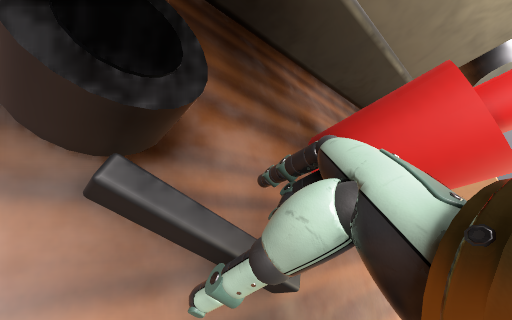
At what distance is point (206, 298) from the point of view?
105 millimetres

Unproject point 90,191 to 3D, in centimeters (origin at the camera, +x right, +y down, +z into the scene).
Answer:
(-7.7, 1.5, 10.9)

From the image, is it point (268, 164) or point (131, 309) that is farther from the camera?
point (268, 164)

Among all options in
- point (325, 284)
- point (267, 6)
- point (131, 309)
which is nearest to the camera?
point (131, 309)

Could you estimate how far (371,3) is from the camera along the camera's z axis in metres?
0.319

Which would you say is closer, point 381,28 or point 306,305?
point 306,305

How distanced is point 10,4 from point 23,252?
0.093m

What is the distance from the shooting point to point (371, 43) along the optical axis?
37.1 cm

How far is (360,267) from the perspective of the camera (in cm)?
26.8

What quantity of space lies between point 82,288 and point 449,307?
0.130 m

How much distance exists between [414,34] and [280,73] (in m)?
0.241

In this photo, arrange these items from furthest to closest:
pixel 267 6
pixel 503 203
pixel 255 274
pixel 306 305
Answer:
pixel 267 6 > pixel 306 305 > pixel 255 274 > pixel 503 203

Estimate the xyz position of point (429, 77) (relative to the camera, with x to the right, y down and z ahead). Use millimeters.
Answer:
(162, -77, 218)

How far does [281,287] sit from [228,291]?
0.069 metres

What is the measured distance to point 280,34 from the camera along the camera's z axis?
0.327m

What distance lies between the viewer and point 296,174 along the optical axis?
14.4 cm

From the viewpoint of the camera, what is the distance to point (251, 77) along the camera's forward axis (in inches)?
10.98

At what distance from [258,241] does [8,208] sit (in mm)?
106

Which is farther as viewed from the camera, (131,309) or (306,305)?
(306,305)

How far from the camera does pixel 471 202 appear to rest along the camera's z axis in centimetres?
4.6

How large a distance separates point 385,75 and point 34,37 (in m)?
0.507

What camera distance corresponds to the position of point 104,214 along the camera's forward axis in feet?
0.394

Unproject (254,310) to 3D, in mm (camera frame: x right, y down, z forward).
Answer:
(-1, 100, 155)
